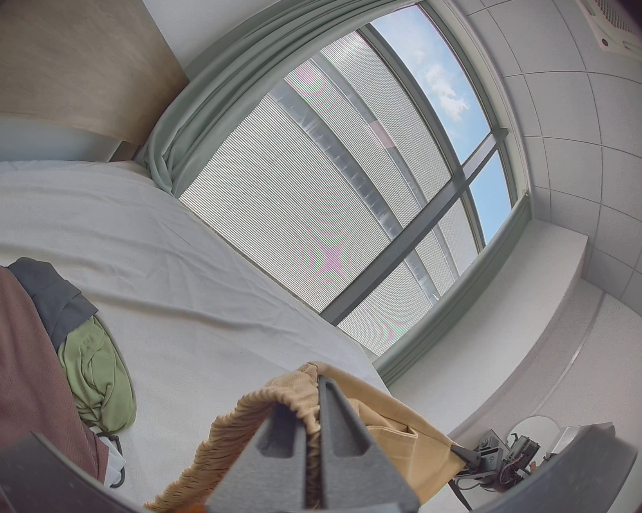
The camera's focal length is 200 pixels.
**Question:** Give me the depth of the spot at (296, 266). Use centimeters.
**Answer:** 136.1

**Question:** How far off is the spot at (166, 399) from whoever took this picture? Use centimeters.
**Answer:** 20.9

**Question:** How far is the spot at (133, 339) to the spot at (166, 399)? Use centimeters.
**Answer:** 11.5

